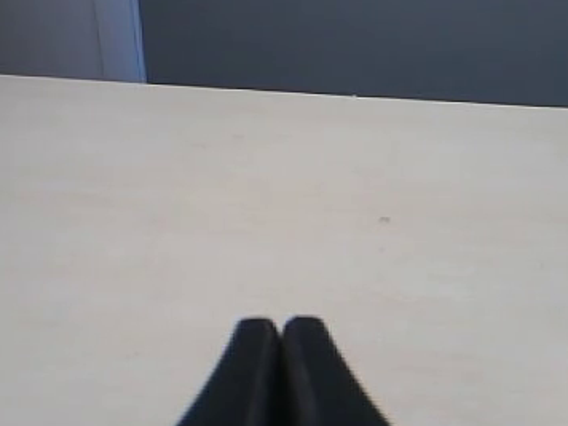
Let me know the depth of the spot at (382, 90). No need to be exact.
Depth: 107 cm.

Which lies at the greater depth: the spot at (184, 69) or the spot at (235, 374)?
The farther one is the spot at (184, 69).

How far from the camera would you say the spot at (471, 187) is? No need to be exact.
Approximately 58 cm.

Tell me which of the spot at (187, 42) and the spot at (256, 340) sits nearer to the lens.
The spot at (256, 340).

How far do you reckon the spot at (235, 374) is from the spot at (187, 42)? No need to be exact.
approx 101 cm

